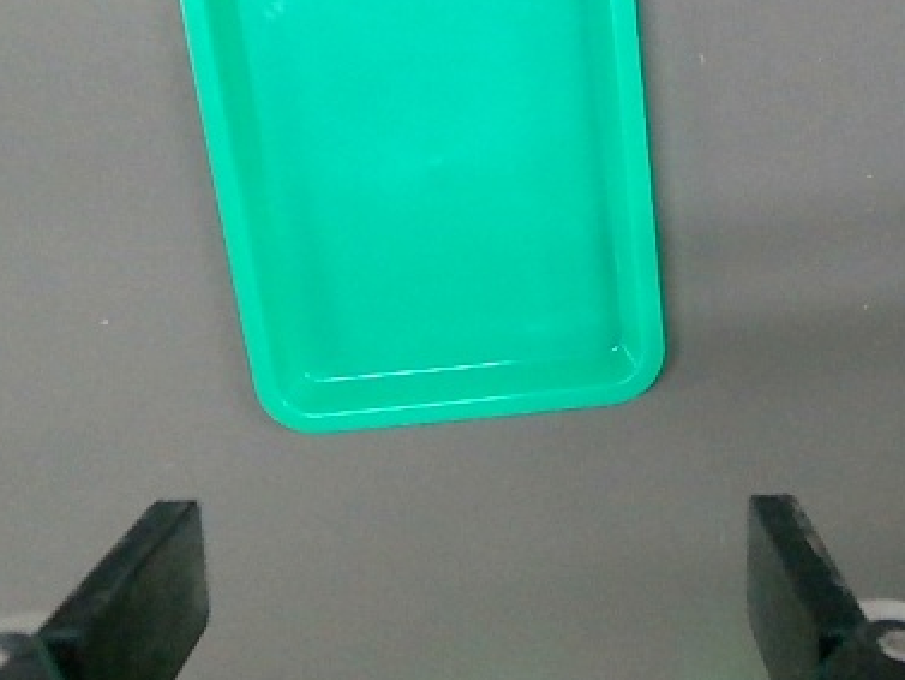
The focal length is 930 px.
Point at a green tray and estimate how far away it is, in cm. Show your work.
Location: (416, 63)
Edges: (214, 177), (643, 125)
Apparent size = √((643 − 214)² + (177 − 125)²) = 432 px
Actual size ≈ 26.2 cm
Distance = focal length × actual size ÷ apparent size = 930 × 26.2 ÷ 432 = 56.4 cm
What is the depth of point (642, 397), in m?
0.629
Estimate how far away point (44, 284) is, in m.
0.613
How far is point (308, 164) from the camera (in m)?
0.593
